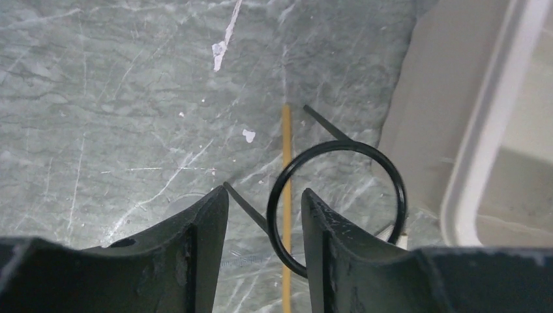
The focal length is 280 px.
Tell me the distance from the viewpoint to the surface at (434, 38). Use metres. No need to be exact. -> About 0.23m.
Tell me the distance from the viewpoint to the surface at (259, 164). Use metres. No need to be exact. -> About 0.27m.
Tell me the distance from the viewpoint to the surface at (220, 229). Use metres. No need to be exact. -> About 0.13m.
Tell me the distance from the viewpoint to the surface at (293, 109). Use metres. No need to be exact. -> About 0.27m.
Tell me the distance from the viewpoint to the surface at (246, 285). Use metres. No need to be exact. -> About 0.28m.
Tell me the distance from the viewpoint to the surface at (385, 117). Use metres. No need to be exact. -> About 0.29m.
